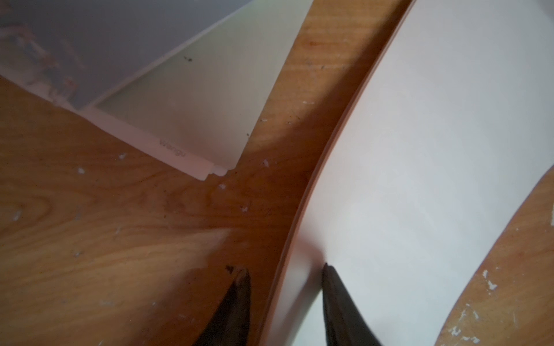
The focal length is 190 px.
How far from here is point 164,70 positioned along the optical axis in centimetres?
8.8

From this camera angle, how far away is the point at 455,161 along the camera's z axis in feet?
0.396

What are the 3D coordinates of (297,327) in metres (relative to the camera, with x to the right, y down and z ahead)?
(0.009, 0.074, 0.096)

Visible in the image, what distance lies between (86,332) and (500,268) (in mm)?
332

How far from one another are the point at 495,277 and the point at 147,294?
0.302 m

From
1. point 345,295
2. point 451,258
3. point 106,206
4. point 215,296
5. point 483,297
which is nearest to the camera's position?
point 345,295

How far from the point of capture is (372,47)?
107 millimetres

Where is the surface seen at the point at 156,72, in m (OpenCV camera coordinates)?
(-0.055, -0.040, 0.088)

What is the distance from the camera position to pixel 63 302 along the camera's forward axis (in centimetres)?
10.1

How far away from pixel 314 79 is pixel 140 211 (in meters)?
0.113

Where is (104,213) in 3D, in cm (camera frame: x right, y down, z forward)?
(-8.7, 2.1, 9.6)

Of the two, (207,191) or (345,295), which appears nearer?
(345,295)

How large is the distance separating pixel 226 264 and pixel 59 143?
98 millimetres

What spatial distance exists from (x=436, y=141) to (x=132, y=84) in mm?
161

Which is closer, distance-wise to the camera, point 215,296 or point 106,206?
point 106,206

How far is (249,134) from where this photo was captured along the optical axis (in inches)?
4.10

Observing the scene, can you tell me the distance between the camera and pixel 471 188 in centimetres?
13.2

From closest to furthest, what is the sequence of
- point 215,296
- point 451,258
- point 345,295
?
point 345,295 < point 215,296 < point 451,258

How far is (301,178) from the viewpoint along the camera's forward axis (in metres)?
0.117

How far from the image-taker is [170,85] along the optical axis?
0.090 metres

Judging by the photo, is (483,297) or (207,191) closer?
(207,191)

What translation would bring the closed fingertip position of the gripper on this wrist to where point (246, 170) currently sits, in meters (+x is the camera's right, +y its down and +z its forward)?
(-0.018, -0.049, 0.013)

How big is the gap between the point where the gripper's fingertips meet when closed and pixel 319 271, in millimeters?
22

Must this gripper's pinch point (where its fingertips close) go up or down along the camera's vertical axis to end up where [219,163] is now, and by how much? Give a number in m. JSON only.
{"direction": "up", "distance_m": 0.053}

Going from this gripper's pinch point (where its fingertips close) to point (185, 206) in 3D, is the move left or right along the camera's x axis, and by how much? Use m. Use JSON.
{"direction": "left", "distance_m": 0.051}

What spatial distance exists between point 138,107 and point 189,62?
0.099 feet

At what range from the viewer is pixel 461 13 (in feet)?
0.351
